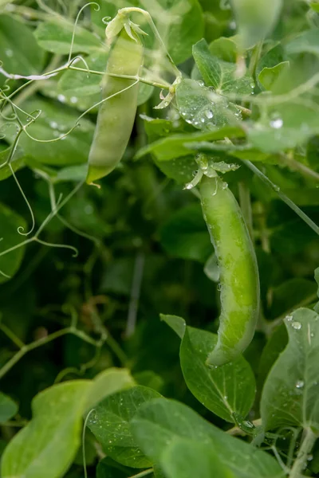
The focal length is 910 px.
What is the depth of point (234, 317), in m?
0.348
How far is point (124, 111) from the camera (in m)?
0.376
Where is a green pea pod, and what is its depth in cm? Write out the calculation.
Pixel: (231, 270)
Endpoints: (218, 178), (239, 353)
Size in the image = √((239 − 218)² + (353 − 178)²) = 176 px
True size ≈ 6.8 cm
Depth = focal length × true size ÷ size in the image = 910 × 6.8 ÷ 176 = 35.2 cm
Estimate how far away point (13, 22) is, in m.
0.553
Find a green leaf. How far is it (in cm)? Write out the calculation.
Pixel: (201, 432)
Endpoints: (135, 414), (281, 470)
Size in the image = √((281 − 135)² + (470 − 414)²) = 156 px
True size ≈ 5.2 cm
Depth = focal length × true size ÷ size in the image = 910 × 5.2 ÷ 156 = 30.3 cm
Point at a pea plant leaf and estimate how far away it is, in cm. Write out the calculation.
Pixel: (183, 139)
Endpoints: (135, 155), (241, 129)
Size in the image = √((241 − 135)² + (155 − 129)²) = 109 px
True size ≈ 3.7 cm
Depth = focal length × true size ÷ size in the image = 910 × 3.7 ÷ 109 = 30.9 cm
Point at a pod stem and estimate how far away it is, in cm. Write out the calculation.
Pixel: (154, 31)
Endpoints: (132, 6), (181, 75)
Size in the image = √((181 − 132)² + (75 − 6)²) = 85 px
True size ≈ 3.3 cm
Depth = focal length × true size ÷ size in the image = 910 × 3.3 ÷ 85 = 35.3 cm
